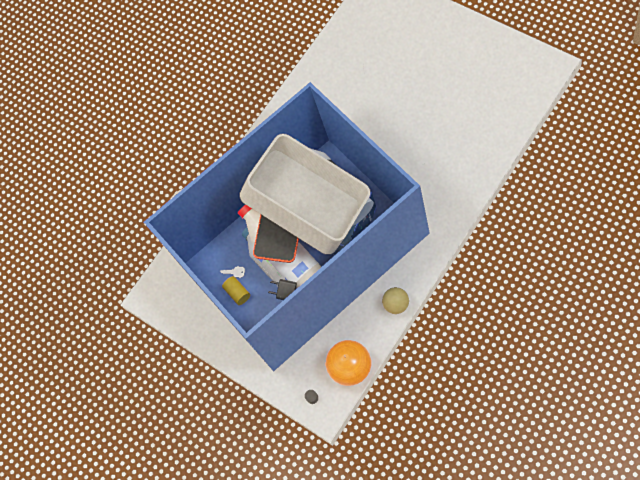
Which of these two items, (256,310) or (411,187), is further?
(256,310)

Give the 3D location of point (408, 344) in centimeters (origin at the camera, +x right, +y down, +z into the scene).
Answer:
(23.7, 27.9, 277.7)

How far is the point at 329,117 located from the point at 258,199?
27.2cm

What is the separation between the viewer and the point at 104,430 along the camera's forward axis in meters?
2.835

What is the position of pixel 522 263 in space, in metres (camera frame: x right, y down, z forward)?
(0.547, 0.063, 2.806)

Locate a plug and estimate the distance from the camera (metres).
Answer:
(284, 288), 1.884 metres

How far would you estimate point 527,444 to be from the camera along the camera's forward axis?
2.626 m

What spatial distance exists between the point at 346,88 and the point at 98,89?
134.2cm

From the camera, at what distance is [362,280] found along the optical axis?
6.348 feet

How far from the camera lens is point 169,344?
9.501ft

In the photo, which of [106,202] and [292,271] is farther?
[106,202]

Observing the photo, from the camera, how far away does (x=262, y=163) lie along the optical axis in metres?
1.851

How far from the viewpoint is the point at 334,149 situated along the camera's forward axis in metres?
2.104

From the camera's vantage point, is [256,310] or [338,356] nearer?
[338,356]

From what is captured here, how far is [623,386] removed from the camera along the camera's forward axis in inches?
103.88

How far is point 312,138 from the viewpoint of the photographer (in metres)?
2.062

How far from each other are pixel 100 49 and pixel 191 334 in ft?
5.218

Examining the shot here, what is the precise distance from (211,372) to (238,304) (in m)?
0.890

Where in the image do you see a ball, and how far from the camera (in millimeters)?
(395, 300), 1913 millimeters
